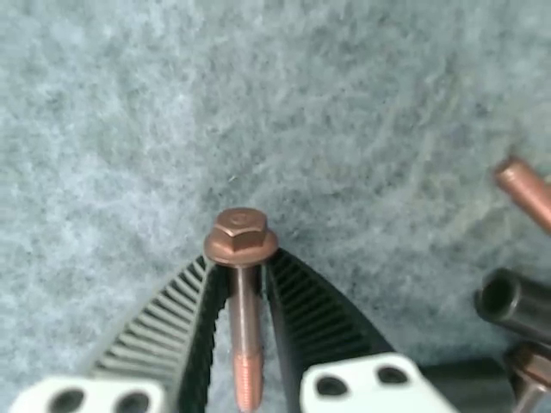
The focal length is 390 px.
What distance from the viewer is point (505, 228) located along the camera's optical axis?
0.426 ft

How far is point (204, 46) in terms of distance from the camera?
0.113 meters

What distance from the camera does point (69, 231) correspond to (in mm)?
129

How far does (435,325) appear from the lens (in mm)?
140

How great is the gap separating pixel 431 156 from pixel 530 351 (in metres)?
0.076

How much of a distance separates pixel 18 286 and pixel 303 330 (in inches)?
4.07

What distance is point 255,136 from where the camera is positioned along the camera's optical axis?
0.121 metres

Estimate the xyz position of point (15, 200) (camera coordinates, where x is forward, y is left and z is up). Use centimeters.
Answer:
(12.6, 8.1, 0.1)

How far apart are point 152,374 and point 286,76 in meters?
0.086

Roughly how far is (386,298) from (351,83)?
73 mm

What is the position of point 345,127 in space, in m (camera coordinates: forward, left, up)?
(0.120, -0.024, 0.024)

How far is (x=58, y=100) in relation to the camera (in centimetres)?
11.7

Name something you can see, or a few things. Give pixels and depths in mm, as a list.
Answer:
- carpet (130, 104): 118 mm
- bolt (240, 237): 106 mm

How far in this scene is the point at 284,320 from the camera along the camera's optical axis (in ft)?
0.320

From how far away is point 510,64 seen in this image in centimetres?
11.6
